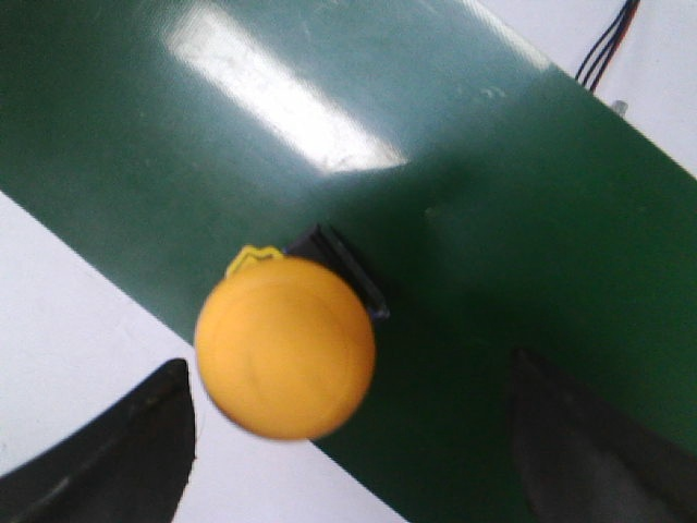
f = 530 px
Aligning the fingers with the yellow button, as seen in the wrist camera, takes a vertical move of 0.6 inches up.
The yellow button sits 4.2 inches from the camera.
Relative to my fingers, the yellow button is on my left.
